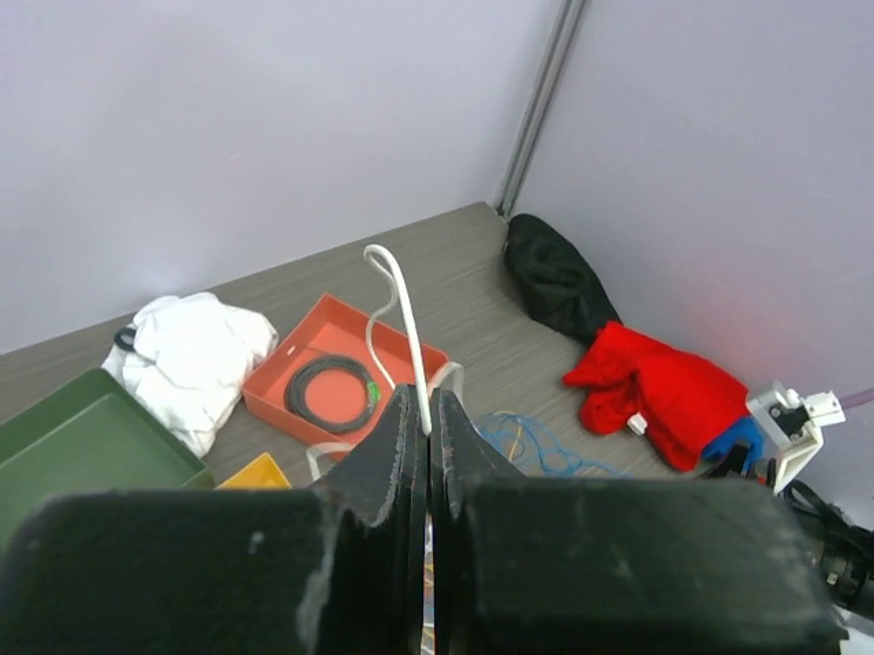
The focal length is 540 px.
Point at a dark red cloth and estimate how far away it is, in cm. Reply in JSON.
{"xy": [632, 374], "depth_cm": 73.8}
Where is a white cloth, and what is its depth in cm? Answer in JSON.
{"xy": [198, 347], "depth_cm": 65.4}
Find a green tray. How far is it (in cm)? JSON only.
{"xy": [86, 440], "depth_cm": 62.0}
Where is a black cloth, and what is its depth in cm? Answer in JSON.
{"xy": [563, 294], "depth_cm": 83.3}
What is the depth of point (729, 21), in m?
0.639
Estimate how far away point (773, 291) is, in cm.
71.2
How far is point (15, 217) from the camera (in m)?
0.566
